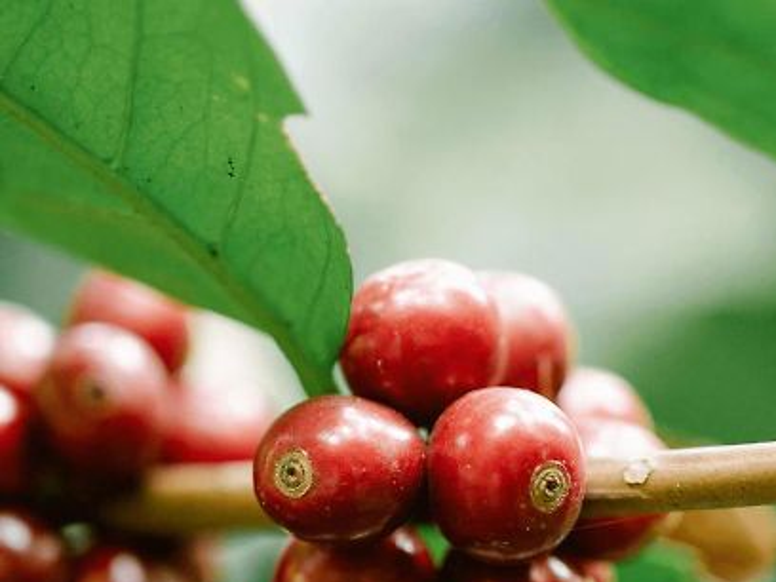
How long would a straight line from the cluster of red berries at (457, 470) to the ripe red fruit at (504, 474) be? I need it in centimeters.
0.4 cm.
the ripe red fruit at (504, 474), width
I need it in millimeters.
14 mm.
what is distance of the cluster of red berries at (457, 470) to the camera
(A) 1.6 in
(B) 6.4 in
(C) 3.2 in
B
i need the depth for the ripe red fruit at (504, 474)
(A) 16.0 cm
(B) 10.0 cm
A
